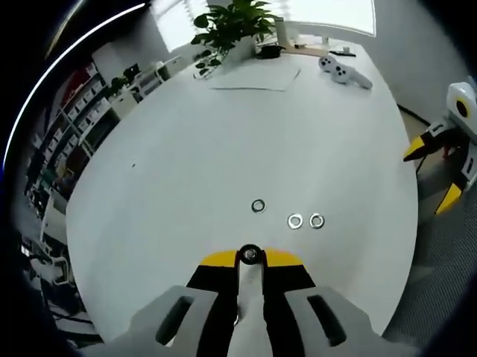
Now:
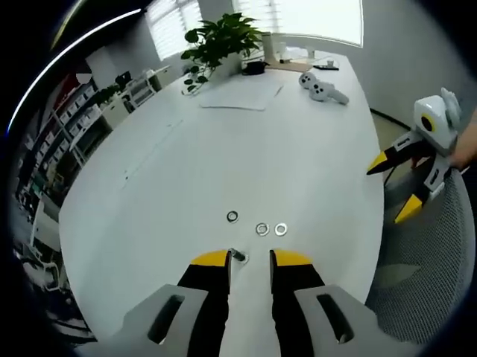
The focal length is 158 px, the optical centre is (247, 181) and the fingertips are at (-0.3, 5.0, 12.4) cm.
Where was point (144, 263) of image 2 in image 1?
[151, 259]
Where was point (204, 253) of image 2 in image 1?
[215, 252]
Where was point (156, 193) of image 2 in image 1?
[166, 183]
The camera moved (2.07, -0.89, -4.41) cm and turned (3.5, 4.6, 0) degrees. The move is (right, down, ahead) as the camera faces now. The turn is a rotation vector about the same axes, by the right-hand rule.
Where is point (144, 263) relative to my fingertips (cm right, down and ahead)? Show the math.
In image 1: (151, 259)
Lens distortion: too large to triangulate
Depth: about 21.3 cm
Right of the camera: about -18.9 cm
Down from the camera: about 15.0 cm
From the fingertips = (right, down, depth) - fingertips = (-18.9, 15.0, 21.3) - (-0.3, 5.0, 12.4) = (-18.6, 10.0, 8.9) cm
Would closing now pinch that exact spot? no
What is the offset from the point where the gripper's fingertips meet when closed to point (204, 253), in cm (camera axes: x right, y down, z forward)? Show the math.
In image 1: (215, 252)
Lens distortion: too large to triangulate
Depth: about 21.8 cm
Right of the camera: about -6.6 cm
Down from the camera: about 11.0 cm
From the fingertips = (right, down, depth) - fingertips = (-6.6, 11.0, 21.8) - (-0.3, 5.0, 12.4) = (-6.3, 6.0, 9.4) cm
Would closing now pinch that exact spot? no
